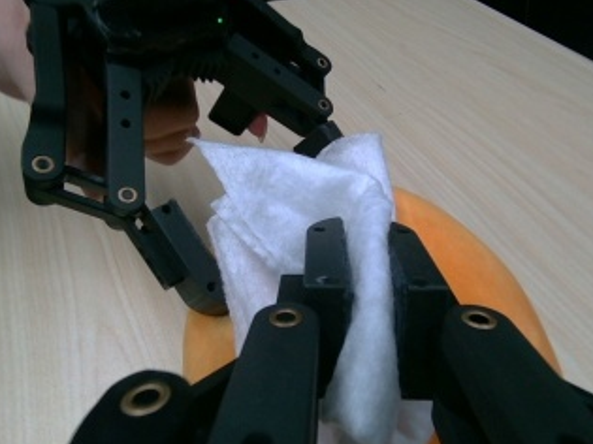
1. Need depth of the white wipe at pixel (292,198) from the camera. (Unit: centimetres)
Estimated at 11.4 cm.
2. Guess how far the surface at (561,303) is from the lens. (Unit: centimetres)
The depth is 23.0 cm.
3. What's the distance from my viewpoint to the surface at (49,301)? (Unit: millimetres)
Close to 227 mm.
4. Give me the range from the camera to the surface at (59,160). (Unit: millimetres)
118 mm.
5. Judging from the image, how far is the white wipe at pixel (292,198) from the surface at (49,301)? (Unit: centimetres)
They're about 18.1 cm apart.
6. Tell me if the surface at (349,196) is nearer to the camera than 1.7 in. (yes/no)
No.
